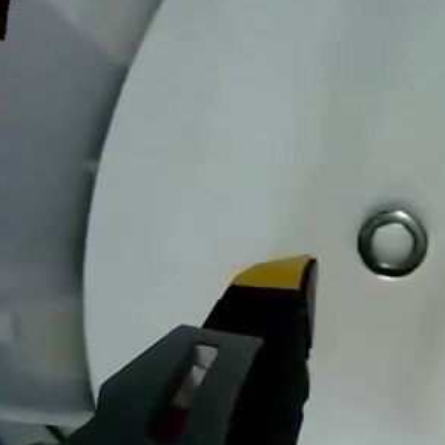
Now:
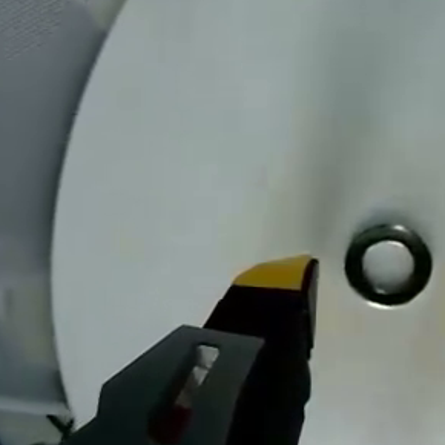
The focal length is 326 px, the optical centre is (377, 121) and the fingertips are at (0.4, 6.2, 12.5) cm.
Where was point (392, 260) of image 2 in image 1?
[395, 239]
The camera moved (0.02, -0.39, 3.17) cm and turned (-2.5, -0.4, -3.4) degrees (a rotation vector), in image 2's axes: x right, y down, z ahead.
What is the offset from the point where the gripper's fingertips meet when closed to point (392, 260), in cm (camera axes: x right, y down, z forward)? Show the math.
Same point in image 1: (395, 239)
Lens distortion: noticeable, but triangulation still works here
With the camera's turn undone = (395, 239) rotated by (2.5, 0.4, 3.4) degrees = (390, 224)
Shift in y = 224 - 260 = -36 px
Pixels from centre = 224 - 121 = 103 px
Depth = (focal length * move down - pixels from centre * move ahead) / shift = (326 * (-0.39) - 103 * 3.17) / (-36) = (-127.14 - 326.51) / (-36) = -453.65 / (-36) = 12.6 cm
Right of the camera ~ 0.6 cm
Down from the camera ~ 5.7 cm
Offset = (right, down, depth) - fingertips = (0.6, 5.7, 12.6) - (0.4, 6.2, 12.5) = (0.2, -0.5, 0.1) cm
Between the fingers? yes
